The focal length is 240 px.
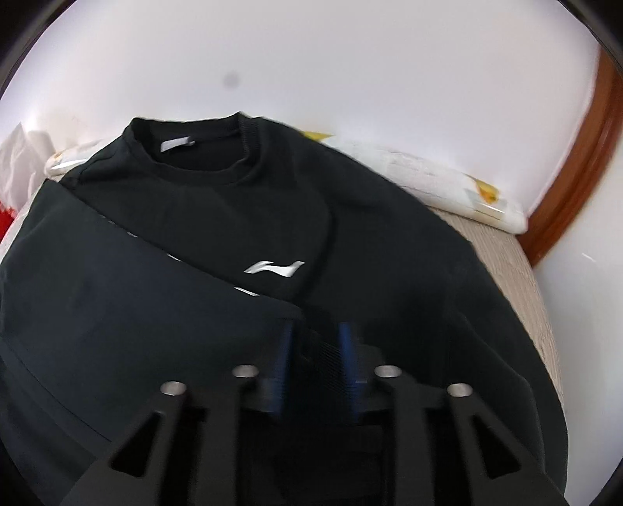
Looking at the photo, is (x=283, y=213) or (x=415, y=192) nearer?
(x=283, y=213)

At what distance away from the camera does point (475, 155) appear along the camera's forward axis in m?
0.251

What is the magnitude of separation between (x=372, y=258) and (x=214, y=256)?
0.119 m

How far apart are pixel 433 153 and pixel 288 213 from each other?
0.210 metres

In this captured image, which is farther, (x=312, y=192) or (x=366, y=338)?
(x=312, y=192)

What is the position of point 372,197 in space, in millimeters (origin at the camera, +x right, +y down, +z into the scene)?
(51, -62, 212)

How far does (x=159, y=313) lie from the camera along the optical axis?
4.81 inches

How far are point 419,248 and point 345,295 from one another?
0.255ft

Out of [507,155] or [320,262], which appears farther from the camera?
[507,155]

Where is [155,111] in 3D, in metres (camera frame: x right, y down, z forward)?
(-0.223, -0.213, 0.227)

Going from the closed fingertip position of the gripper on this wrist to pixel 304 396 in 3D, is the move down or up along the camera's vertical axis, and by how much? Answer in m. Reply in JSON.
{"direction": "down", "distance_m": 0.026}

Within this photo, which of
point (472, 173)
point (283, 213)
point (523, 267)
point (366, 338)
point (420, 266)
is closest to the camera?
point (366, 338)

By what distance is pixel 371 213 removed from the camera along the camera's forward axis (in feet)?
0.698

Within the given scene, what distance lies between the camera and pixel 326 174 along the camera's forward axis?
211mm

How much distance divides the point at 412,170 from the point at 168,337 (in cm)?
27.5

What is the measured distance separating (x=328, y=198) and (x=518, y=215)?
0.284 meters

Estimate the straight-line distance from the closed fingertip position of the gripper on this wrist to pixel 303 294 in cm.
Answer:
3.7

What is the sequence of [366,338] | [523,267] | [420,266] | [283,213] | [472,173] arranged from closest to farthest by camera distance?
[366,338] < [420,266] < [283,213] < [523,267] < [472,173]

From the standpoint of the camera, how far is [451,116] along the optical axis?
22.0 cm

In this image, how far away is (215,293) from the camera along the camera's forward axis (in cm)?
13.2

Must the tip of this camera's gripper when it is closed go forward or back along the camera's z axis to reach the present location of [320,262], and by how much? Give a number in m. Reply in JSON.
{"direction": "forward", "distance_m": 0.048}

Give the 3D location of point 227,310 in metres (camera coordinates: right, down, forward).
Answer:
(-0.049, 0.025, 0.126)

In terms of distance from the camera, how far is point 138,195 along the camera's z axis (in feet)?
0.647

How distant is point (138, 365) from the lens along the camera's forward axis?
0.107 m

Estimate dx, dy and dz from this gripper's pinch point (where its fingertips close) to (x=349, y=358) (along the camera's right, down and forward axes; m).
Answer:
(0.012, -0.001, -0.041)

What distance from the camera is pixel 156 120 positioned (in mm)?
206

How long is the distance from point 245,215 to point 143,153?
164 millimetres
